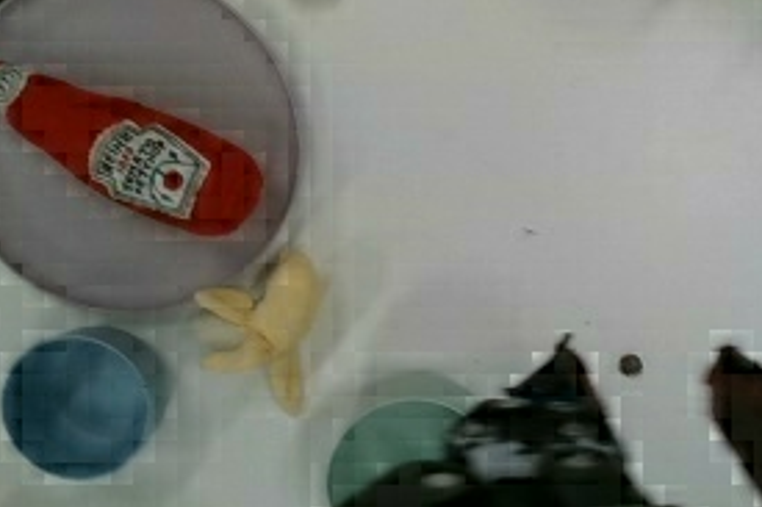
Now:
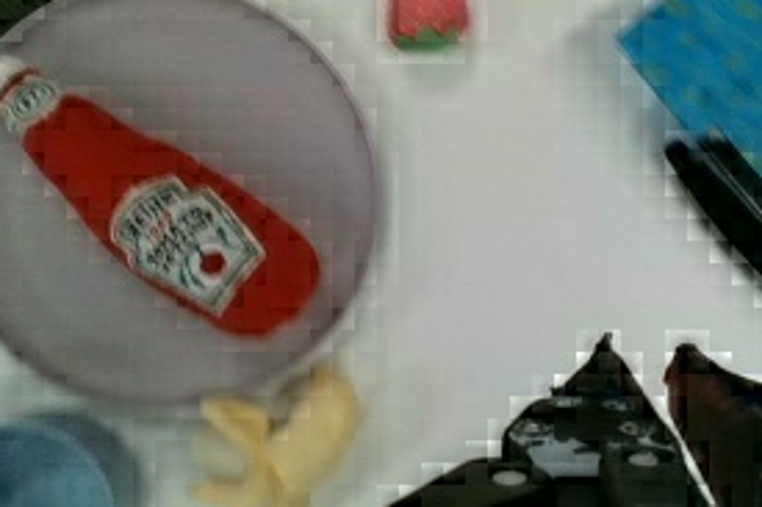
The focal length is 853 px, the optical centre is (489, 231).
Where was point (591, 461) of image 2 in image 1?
on the gripper
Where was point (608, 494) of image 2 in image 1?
on the gripper
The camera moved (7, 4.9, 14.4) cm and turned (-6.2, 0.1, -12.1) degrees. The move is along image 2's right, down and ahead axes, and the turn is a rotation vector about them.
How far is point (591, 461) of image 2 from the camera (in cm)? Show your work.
Same point in image 1: it moves with the camera, so can't triangulate
Estimated depth ≈ 11.3 cm
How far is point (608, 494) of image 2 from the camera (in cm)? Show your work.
Same point in image 1: it moves with the camera, so can't triangulate
Estimated depth ≈ 10.3 cm
